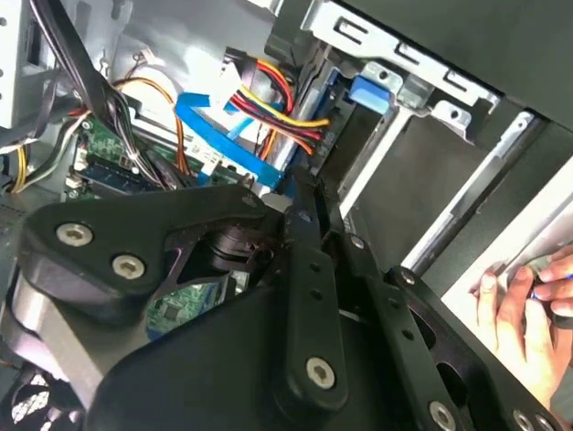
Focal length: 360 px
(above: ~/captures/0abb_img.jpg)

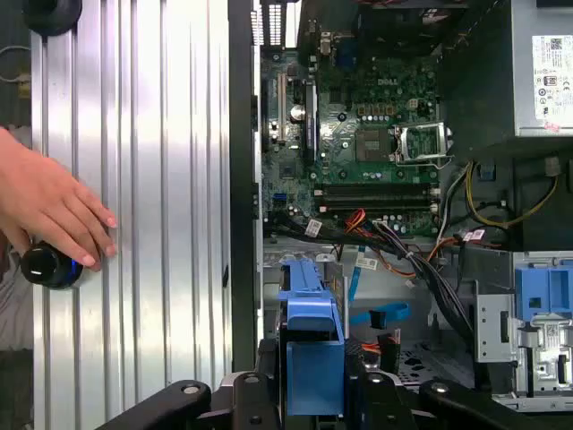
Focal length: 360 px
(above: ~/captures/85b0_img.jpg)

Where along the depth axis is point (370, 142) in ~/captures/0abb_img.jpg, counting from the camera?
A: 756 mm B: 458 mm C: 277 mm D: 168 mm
D
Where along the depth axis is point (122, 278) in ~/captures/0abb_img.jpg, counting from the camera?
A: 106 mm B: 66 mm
B
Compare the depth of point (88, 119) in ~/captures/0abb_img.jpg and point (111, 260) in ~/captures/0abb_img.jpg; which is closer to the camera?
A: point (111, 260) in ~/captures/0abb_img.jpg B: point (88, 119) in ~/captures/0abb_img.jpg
A
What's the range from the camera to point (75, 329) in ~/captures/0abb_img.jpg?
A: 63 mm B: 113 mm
A
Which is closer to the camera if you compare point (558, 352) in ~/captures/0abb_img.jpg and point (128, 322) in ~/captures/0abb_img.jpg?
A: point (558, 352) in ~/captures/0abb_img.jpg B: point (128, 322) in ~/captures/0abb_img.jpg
B
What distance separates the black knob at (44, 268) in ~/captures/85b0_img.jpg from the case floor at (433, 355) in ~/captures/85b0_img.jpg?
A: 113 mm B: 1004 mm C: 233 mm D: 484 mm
D
